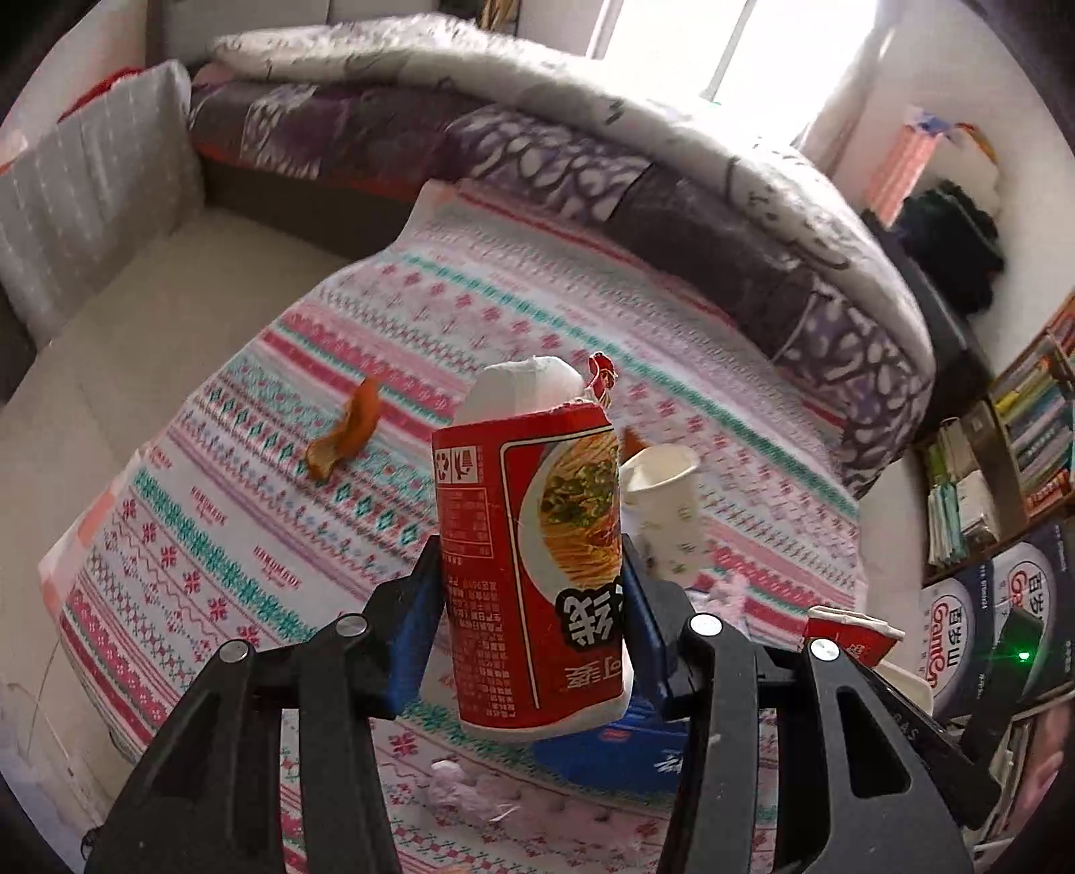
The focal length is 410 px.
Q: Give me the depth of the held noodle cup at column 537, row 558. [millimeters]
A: approx. 89mm
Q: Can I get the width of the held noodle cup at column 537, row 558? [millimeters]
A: approx. 43mm
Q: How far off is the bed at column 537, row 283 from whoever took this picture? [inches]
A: approx. 15.2in
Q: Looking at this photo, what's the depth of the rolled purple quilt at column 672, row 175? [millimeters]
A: approx. 449mm
